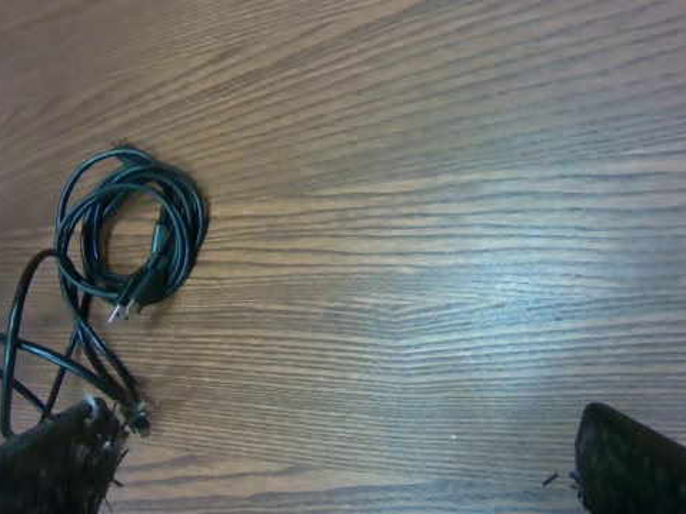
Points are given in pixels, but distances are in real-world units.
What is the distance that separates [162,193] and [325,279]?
5.41 inches

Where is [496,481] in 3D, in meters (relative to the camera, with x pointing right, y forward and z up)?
(0.076, 0.226, -0.111)

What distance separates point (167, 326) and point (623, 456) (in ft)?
0.967

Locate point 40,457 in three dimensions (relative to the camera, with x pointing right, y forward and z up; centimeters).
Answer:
(-4.6, 7.2, -3.1)

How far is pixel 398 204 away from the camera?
271mm

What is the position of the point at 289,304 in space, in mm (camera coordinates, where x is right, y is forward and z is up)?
(-33, 287, -29)

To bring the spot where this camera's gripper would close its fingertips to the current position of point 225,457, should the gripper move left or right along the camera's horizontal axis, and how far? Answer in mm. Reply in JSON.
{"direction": "left", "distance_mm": 74}

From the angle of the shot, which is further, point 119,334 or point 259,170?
point 119,334

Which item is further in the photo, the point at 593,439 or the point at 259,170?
the point at 259,170

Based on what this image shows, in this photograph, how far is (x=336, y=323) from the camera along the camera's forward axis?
27.3cm

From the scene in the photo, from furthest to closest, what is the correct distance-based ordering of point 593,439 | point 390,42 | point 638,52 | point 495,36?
1. point 390,42
2. point 495,36
3. point 638,52
4. point 593,439

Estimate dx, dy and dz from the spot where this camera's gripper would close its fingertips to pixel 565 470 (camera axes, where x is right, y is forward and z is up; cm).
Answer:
(10.3, 12.1, -6.7)

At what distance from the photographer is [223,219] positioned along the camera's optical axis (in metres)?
0.318

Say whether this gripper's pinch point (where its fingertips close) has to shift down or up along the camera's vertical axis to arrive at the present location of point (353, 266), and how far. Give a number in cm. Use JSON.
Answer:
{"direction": "up", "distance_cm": 2.9}

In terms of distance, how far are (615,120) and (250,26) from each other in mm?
253

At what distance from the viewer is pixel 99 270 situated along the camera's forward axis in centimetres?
34.1

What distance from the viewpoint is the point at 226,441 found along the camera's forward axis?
28.7 centimetres

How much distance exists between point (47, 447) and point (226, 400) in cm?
22.9

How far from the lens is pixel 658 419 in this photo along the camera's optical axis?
0.673 ft

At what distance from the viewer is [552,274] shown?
233 mm

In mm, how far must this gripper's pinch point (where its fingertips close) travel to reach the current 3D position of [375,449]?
173

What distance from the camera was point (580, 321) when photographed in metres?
0.224

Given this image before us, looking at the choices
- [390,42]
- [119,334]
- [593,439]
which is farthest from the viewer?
[119,334]

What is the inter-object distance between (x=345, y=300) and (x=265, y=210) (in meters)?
0.084

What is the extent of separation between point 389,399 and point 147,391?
17.1 centimetres

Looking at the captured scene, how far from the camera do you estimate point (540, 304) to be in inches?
9.14

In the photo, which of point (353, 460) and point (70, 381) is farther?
point (70, 381)
